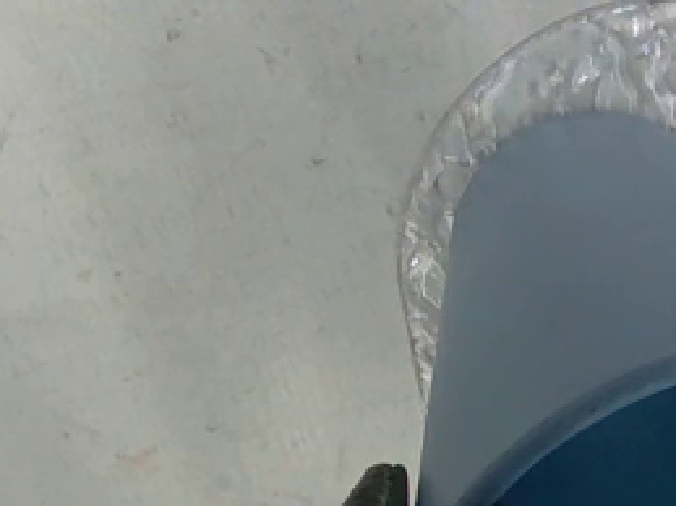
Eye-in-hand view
- depth at the surface at (262, 476): 273 millimetres
- nearer of the surface at (103, 176) and the surface at (588, 149): the surface at (588, 149)
- the surface at (319, 160) camera distance: 234 millimetres
- the surface at (468, 100) compared to the surface at (455, 502), nearer: the surface at (455, 502)
- the surface at (103, 176) to the surface at (588, 149) straight line: 109 millimetres
